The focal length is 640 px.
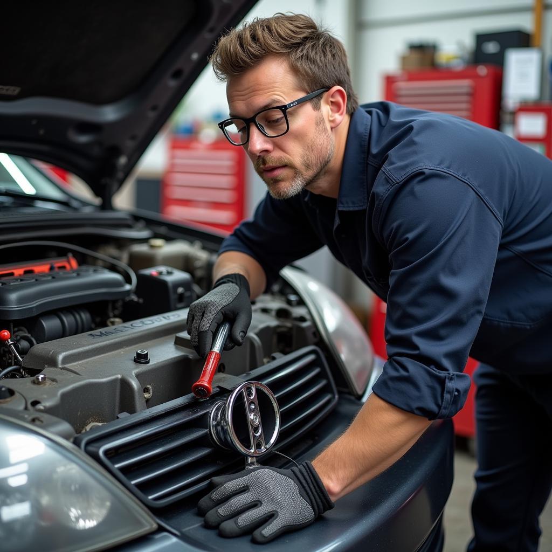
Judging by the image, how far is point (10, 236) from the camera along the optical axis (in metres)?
1.47

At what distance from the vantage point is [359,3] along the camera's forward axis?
4.27 meters

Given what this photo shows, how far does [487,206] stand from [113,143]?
3.89ft

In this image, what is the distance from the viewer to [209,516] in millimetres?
931

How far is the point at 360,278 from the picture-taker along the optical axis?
1479mm

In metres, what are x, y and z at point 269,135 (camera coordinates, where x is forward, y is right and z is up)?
(1.21, -0.01, 0.27)

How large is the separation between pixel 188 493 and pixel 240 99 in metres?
0.71

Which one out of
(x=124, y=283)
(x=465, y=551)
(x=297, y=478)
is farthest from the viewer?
(x=465, y=551)

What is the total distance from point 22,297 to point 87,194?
528 centimetres

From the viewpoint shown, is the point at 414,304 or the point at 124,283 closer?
the point at 414,304

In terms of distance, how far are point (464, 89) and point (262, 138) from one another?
2.04m

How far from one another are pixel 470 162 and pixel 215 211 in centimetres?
337

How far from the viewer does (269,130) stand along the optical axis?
1.21m

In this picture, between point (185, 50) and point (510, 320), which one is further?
point (185, 50)

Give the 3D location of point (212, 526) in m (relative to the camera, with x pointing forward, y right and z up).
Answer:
(0.93, -0.09, -0.36)

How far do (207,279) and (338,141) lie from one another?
0.66 m

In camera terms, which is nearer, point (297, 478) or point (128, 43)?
point (297, 478)

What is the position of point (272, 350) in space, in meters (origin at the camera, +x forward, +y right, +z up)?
(1.48, -0.01, -0.17)

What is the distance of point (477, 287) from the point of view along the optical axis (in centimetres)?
103

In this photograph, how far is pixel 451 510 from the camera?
2287 mm

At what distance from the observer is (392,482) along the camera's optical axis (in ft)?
3.67

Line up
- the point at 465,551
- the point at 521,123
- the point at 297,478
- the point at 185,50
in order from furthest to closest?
1. the point at 521,123
2. the point at 465,551
3. the point at 185,50
4. the point at 297,478

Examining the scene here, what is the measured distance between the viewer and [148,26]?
5.24 ft
